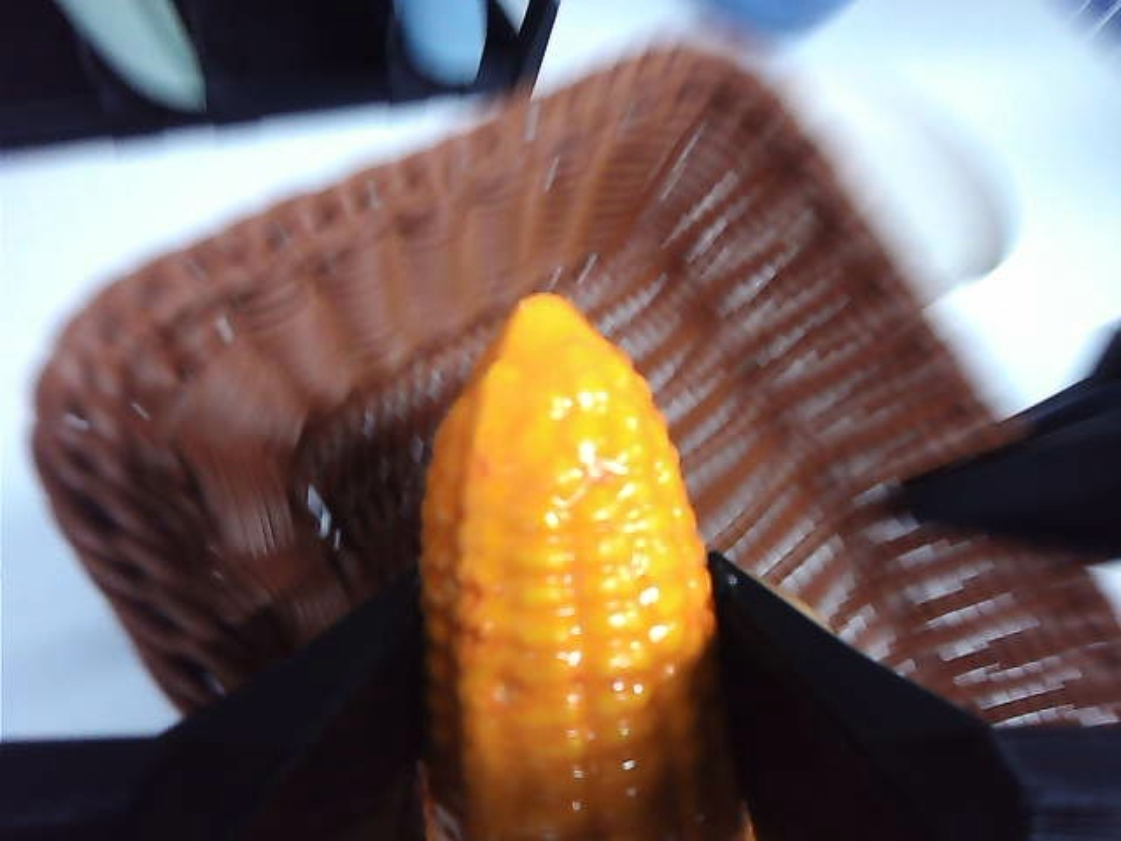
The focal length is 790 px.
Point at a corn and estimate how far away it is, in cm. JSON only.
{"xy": [578, 717], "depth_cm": 9.8}
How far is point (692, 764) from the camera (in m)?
0.103
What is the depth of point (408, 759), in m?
0.111
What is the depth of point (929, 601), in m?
0.263
